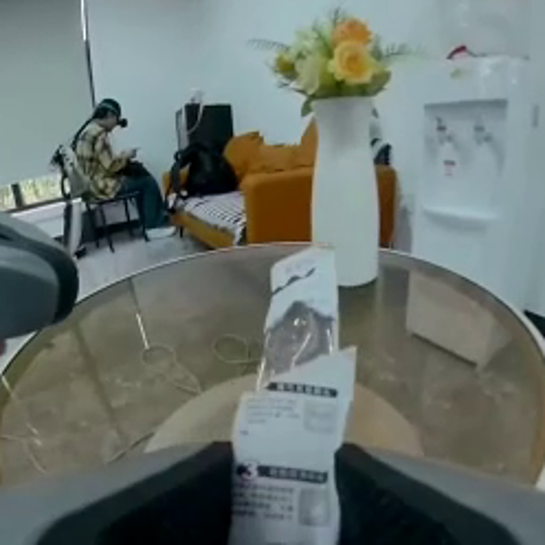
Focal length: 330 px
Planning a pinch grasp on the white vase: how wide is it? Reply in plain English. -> The true width of the white vase is 82 millimetres.
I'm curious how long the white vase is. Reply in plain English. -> The longest visible dimension of the white vase is 237 millimetres.
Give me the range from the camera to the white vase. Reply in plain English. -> The estimated depth of the white vase from the camera is 396 millimetres.
